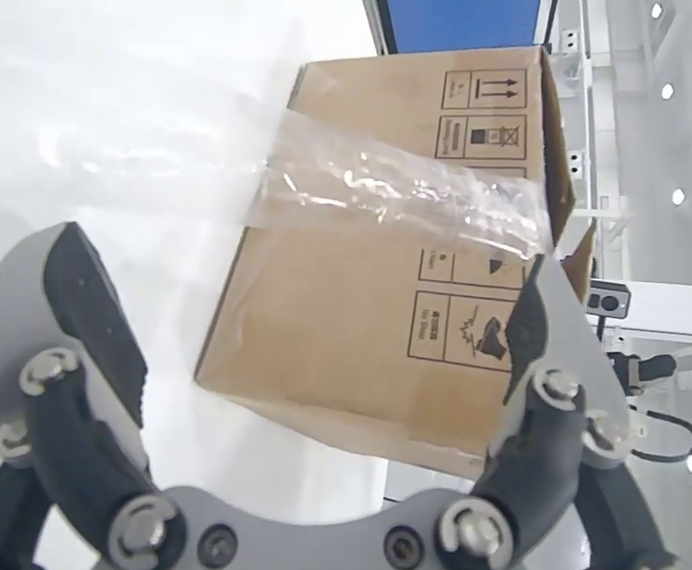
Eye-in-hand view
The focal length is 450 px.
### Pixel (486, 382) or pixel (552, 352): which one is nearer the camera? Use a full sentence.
Of pixel (486, 382) and pixel (552, 352), the shallower in depth is pixel (552, 352).

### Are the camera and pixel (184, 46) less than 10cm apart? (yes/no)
no

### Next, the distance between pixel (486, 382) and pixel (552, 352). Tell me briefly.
The distance from pixel (486, 382) to pixel (552, 352) is 10.3cm.

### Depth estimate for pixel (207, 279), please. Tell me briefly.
The camera's distance to pixel (207, 279) comes out to 22.8cm.

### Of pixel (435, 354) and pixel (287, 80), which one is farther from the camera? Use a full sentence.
When pixel (287, 80) and pixel (435, 354) are compared by camera distance, the farther is pixel (287, 80).

